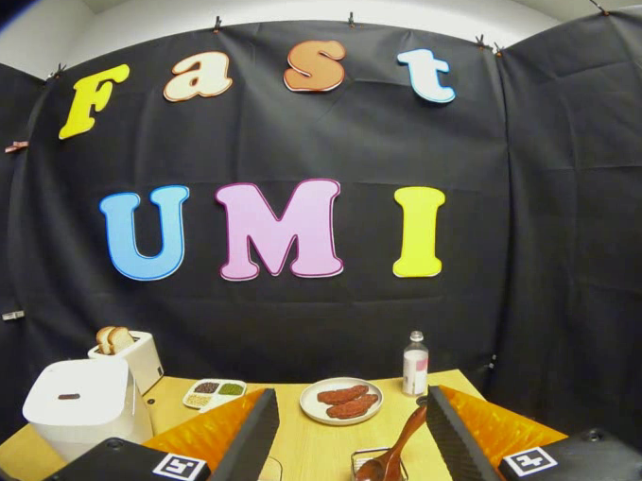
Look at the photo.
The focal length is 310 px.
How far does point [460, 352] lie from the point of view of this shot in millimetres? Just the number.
886
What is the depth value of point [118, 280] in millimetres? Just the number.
787
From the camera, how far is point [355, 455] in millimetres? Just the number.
356
